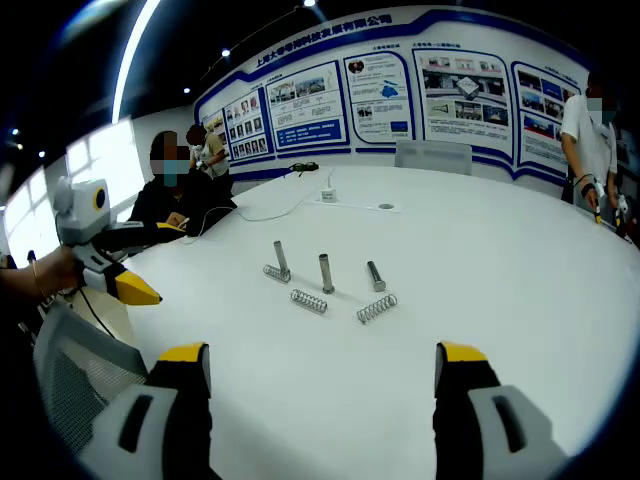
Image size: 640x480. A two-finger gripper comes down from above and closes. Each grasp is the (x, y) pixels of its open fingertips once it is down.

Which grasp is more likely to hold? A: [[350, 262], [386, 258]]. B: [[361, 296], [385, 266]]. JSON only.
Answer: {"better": "B", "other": "misses"}

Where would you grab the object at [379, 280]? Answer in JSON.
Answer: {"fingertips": [[363, 278], [385, 275]]}

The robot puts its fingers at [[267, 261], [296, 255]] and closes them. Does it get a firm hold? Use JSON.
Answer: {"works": true}

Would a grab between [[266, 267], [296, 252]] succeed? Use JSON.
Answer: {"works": true}

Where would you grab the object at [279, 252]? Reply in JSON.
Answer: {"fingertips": [[271, 259], [291, 261]]}

